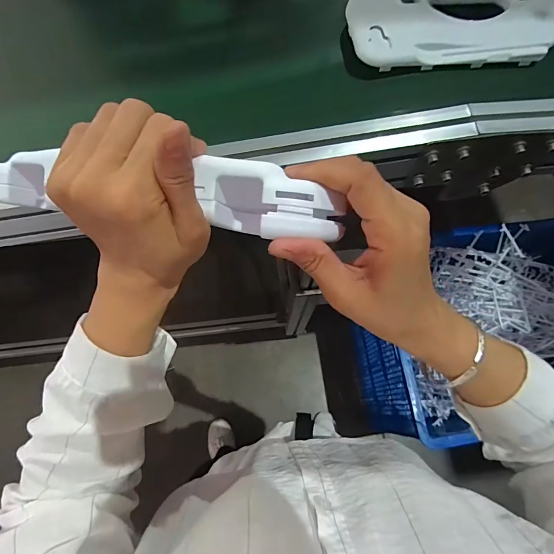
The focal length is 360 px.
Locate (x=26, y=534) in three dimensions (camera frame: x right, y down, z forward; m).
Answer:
(-0.170, 0.174, 0.233)

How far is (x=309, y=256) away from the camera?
20.0 cm

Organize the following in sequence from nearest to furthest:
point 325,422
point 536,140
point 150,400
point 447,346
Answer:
point 447,346, point 150,400, point 536,140, point 325,422

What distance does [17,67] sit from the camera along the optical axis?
54.1 centimetres

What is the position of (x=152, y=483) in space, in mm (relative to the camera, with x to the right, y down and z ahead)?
(-467, 764, 1301)

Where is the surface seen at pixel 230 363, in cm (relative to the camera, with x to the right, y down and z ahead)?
(-19.2, 34.8, 143.3)

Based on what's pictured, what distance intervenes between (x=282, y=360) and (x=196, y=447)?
1.540 feet

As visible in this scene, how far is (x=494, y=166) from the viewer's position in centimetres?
43.6

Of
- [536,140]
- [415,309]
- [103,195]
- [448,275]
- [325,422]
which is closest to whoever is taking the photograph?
[103,195]

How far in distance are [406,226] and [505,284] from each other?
43.01 inches

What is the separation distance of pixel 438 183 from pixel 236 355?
3.781 ft

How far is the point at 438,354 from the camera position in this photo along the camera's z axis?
0.237m

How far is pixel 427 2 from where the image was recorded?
0.433 metres

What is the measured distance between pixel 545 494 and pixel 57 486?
361 millimetres

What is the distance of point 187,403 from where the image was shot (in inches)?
54.84

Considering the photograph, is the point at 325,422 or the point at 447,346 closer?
the point at 447,346

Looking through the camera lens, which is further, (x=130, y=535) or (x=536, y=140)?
(x=536, y=140)

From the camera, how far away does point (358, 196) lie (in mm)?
187

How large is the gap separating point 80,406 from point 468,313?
3.559ft

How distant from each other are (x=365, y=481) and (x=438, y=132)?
1.116 ft

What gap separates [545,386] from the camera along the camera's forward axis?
27.4 cm

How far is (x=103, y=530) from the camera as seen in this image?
0.804 ft

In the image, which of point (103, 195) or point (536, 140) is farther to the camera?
point (536, 140)
